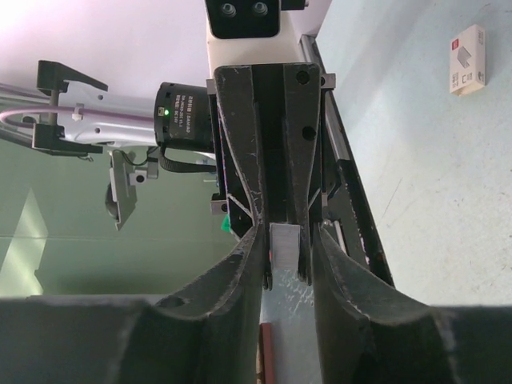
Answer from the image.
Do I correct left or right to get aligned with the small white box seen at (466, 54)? right
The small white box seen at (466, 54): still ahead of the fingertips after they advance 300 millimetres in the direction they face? No.
